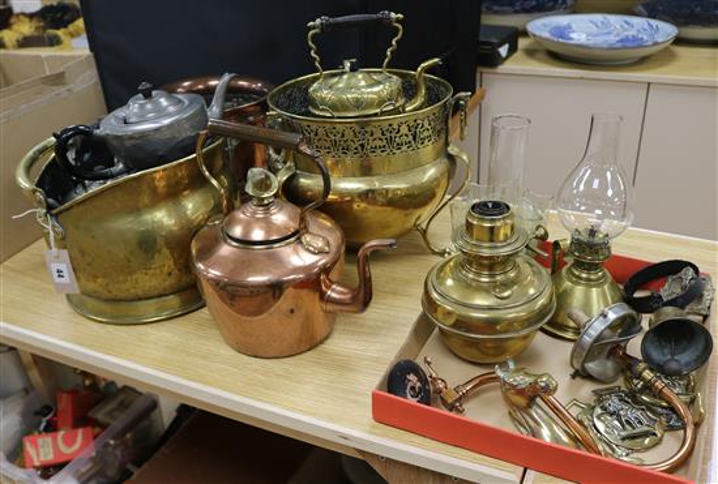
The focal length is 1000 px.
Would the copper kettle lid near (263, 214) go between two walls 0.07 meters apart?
No.
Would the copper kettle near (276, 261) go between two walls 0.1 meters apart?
No.
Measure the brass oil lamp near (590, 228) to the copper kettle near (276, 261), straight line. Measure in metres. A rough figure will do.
0.4 meters.
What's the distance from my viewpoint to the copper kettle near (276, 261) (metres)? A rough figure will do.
1.2 meters.
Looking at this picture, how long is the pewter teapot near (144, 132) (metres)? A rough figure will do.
0.2 meters.
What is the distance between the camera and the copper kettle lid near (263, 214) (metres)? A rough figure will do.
1.3 meters.
